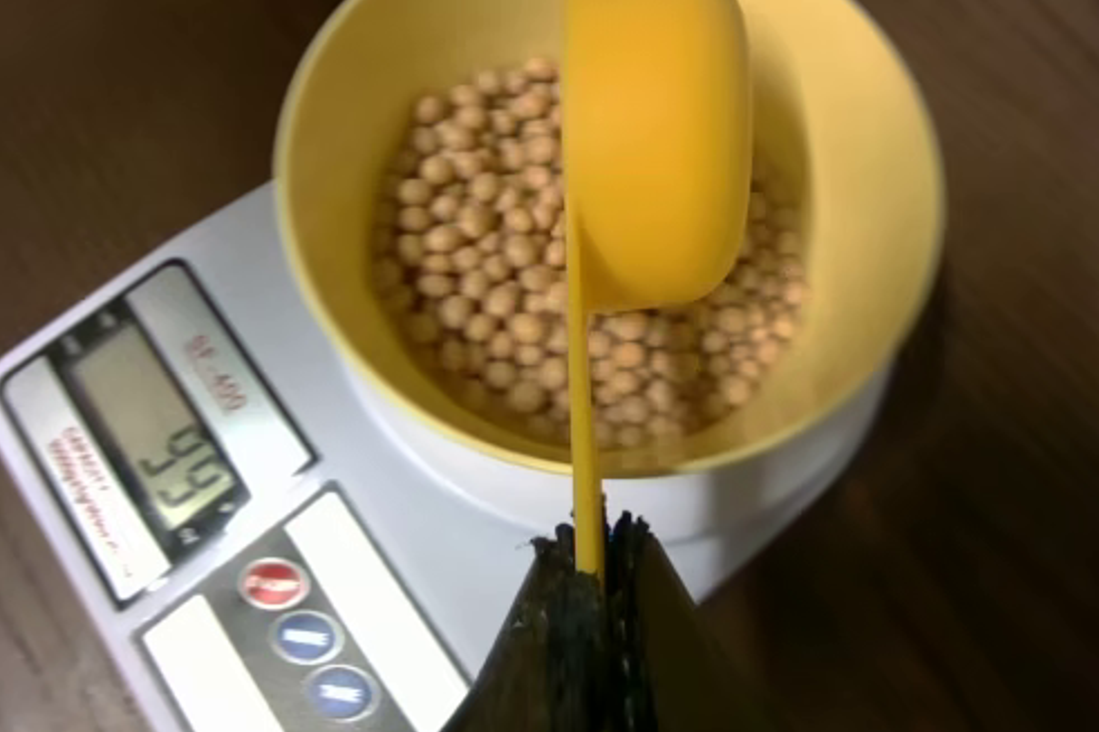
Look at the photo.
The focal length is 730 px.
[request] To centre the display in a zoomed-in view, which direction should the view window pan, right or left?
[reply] left
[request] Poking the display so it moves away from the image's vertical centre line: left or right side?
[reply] right
